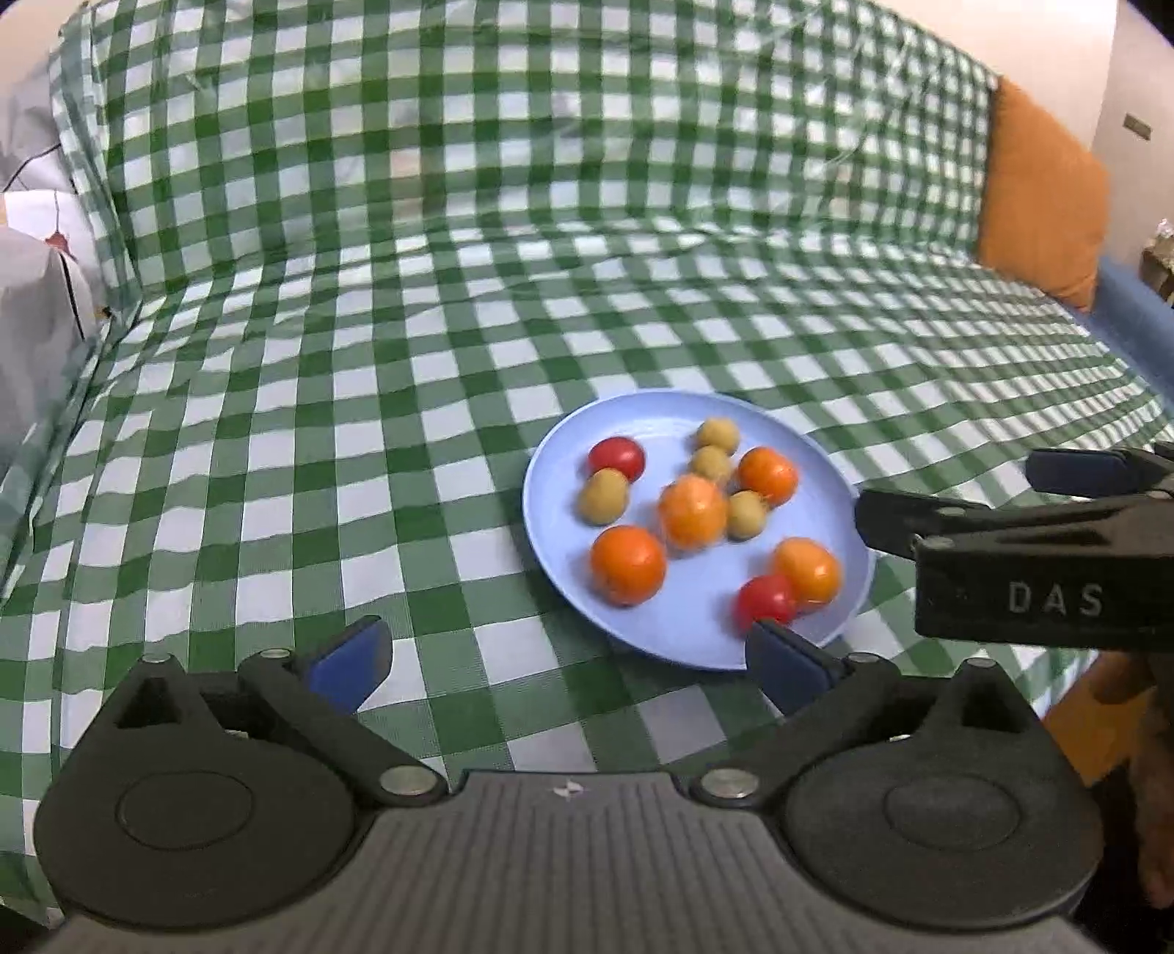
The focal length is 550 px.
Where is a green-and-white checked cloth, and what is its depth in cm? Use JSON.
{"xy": [385, 240], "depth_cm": 52.8}
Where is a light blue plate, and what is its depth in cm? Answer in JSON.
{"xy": [687, 624], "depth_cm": 26.2}
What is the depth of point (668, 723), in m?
0.23
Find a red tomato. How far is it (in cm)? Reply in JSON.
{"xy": [621, 455], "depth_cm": 31.1}
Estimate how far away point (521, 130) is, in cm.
51.3
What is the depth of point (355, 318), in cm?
42.8
